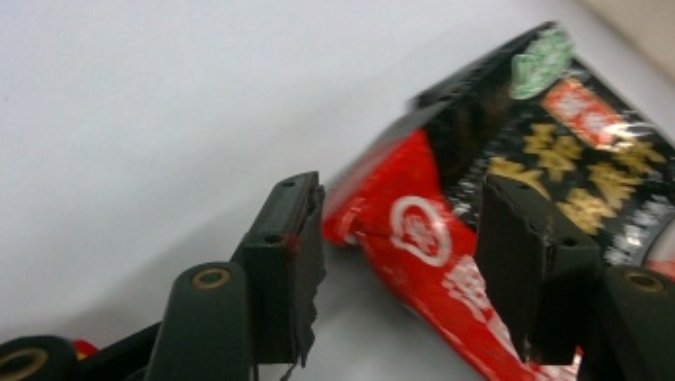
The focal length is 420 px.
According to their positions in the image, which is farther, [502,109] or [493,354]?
[502,109]

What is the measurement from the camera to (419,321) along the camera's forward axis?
0.150m

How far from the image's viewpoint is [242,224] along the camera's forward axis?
0.508 ft

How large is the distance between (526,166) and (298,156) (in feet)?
0.293

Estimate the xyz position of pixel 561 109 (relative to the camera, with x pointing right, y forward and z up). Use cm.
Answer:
(9.3, 16.9, 3.3)

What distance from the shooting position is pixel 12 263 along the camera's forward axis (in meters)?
0.138

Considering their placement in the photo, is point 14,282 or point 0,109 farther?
point 0,109

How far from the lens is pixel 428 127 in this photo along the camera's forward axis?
0.145 meters

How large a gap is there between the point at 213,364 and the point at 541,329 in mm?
57

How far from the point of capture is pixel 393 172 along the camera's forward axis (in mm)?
136

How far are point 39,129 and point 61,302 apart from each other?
0.211 feet

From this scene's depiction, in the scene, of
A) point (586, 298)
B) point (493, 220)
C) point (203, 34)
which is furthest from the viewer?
point (203, 34)

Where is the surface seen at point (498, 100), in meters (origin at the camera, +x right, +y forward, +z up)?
(0.064, 0.164, 0.036)

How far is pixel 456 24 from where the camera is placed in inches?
8.45

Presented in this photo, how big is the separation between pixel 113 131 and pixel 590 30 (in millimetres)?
247

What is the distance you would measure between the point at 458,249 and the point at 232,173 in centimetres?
8.7

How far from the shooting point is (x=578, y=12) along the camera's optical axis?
23.5 centimetres

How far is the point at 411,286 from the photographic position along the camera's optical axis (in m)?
0.130

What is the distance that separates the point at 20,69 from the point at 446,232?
16.9 centimetres

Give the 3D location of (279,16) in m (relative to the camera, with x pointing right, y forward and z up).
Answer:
(-0.027, 0.198, 0.080)

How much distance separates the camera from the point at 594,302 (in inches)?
2.71

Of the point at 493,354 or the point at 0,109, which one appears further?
the point at 0,109

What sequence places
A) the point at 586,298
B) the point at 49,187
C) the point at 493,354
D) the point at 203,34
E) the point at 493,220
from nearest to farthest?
the point at 586,298 → the point at 493,220 → the point at 493,354 → the point at 49,187 → the point at 203,34
